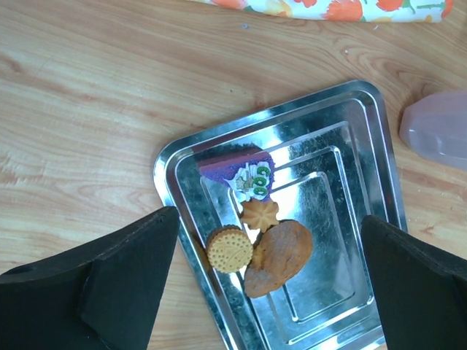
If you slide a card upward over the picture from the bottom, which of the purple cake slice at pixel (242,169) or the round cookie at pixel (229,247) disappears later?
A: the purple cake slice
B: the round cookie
A
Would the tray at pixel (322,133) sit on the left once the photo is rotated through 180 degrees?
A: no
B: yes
B
